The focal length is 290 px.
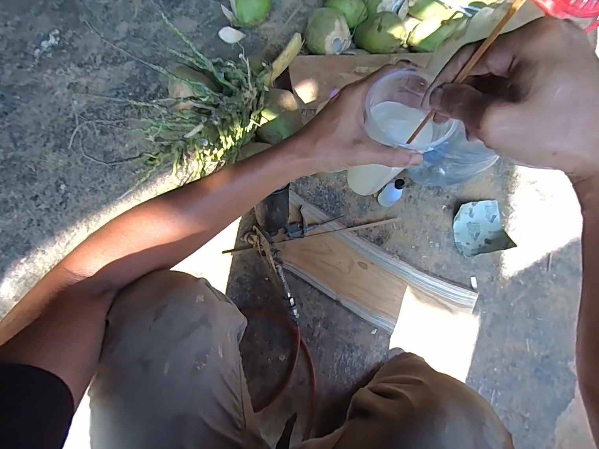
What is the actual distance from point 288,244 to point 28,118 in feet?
2.496

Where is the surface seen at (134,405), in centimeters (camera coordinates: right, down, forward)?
(-14.3, 15.8, 25.2)

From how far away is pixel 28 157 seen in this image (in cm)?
73.4

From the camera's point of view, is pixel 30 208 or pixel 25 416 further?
pixel 30 208

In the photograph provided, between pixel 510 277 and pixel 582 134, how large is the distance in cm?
64.2

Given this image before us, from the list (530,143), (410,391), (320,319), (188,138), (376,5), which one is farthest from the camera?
(376,5)

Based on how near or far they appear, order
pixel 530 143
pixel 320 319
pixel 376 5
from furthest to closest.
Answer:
1. pixel 376 5
2. pixel 320 319
3. pixel 530 143

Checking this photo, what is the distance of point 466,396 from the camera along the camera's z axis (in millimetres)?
248

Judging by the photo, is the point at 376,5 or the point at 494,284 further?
the point at 376,5

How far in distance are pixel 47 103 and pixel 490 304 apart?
1216 millimetres

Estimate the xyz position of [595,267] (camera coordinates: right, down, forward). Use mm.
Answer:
(219, 32, 214)

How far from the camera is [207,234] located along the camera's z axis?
0.333 meters

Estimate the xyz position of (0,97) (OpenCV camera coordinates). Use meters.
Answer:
(-0.789, -0.336, 0.766)

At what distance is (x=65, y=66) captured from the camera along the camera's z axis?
788 millimetres

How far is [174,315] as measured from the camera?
0.259 meters

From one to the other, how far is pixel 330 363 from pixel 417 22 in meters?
0.950

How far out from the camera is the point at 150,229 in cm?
28.8

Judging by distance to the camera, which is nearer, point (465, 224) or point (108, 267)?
point (108, 267)

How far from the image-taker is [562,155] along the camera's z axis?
0.594 feet

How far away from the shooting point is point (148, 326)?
0.820 feet

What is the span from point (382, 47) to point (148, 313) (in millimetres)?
802

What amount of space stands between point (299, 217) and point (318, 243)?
7.7 centimetres

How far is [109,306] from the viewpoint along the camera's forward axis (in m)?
0.271
